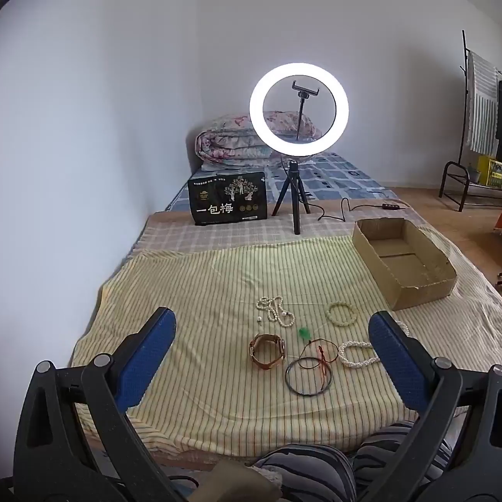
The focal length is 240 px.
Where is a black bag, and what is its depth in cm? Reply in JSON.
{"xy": [220, 197], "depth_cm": 69.8}
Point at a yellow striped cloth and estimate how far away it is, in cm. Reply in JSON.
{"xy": [207, 399], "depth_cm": 28.0}
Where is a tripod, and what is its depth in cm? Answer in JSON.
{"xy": [293, 182], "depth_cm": 65.4}
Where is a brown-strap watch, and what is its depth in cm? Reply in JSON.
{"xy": [259, 338], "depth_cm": 36.3}
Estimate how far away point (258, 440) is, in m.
0.225
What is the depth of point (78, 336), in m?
0.339
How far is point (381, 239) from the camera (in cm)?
60.3
